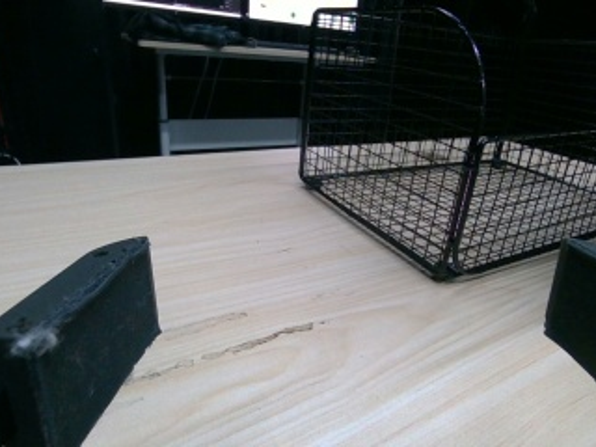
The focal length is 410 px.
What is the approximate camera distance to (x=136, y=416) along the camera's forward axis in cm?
16.7

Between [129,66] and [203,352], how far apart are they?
2.02 meters

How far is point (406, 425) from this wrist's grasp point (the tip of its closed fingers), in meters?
0.10

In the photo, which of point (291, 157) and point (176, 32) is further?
point (176, 32)

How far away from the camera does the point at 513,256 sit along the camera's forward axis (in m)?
0.30

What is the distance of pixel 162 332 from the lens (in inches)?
8.41

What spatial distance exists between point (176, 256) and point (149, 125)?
6.409 ft

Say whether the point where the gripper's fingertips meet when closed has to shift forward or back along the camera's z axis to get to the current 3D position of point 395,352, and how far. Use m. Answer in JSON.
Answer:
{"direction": "forward", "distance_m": 0.095}

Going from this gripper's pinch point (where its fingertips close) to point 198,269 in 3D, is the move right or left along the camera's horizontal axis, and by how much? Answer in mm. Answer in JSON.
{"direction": "left", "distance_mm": 80}

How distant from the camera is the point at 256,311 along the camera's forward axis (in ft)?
0.76

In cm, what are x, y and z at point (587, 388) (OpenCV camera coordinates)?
(14.3, 8.1, 19.2)

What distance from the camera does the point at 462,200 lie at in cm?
23.9

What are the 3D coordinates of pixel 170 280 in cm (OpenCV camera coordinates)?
(-8.0, 3.6, 25.7)

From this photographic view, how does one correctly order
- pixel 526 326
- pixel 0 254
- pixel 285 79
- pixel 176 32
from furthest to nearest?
pixel 285 79
pixel 176 32
pixel 0 254
pixel 526 326

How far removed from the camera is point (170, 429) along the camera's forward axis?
6.38 inches

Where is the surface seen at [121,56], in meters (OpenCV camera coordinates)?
(-0.803, -0.762, 1.874)

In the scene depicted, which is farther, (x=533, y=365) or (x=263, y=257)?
(x=263, y=257)

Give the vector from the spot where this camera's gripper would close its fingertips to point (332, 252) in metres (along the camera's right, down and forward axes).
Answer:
(0.012, 0.014, 0.190)

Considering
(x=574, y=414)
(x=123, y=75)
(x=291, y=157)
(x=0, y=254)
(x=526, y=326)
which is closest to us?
(x=574, y=414)

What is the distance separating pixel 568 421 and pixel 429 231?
18.3 cm

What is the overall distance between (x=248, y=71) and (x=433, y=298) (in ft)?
7.37

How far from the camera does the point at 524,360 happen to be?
0.685ft

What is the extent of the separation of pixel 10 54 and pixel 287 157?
174.0cm

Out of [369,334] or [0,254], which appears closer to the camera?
[369,334]

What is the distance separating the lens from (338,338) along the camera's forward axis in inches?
8.54

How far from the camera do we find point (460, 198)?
23.9cm

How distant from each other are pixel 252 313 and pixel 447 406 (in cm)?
11.2
